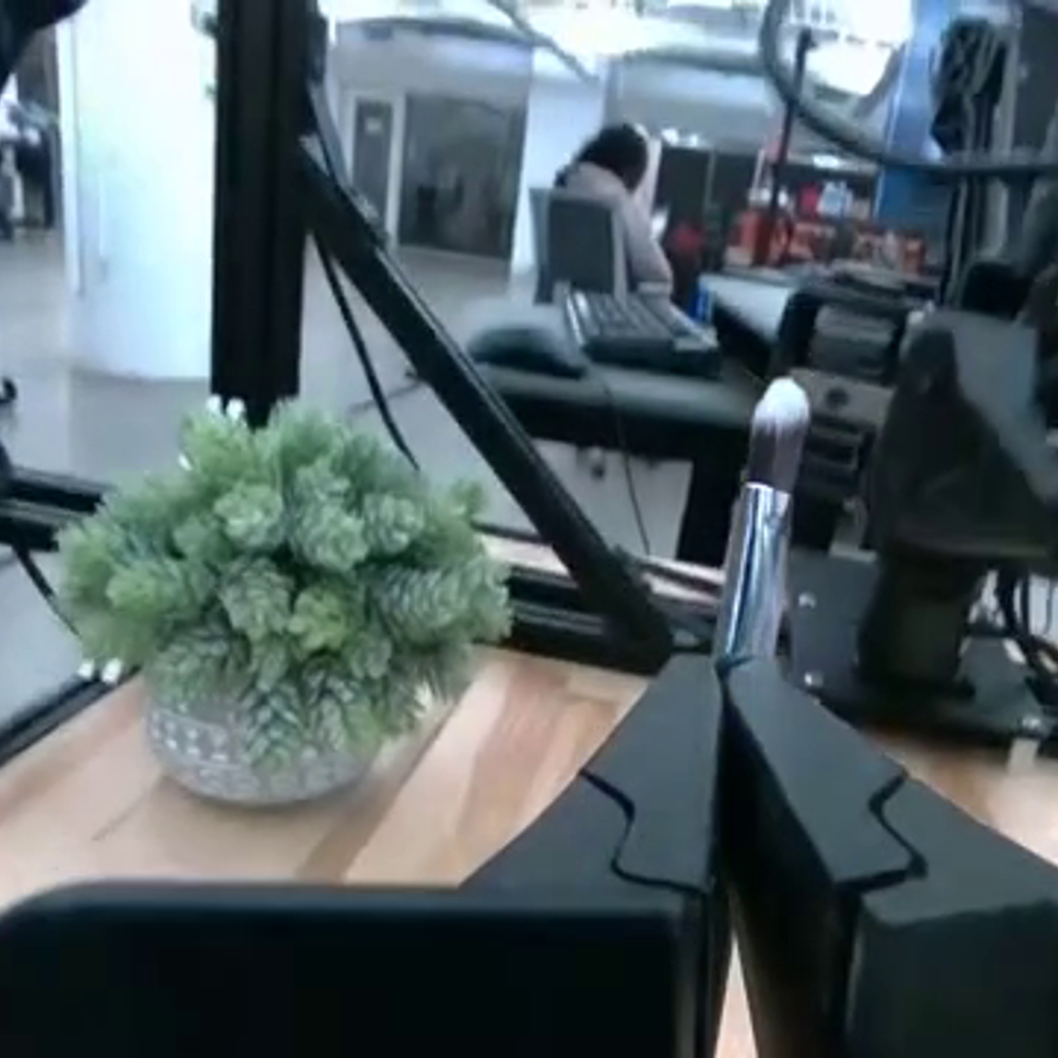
How wide does the spiky green plant at [286, 577] measure?
A. 29 centimetres
B. 13 centimetres
C. 65 centimetres
D. 142 centimetres
B

Tell me the distance from the viewpoint to the silver ferrule.
A. 21 centimetres
B. 11 centimetres
B

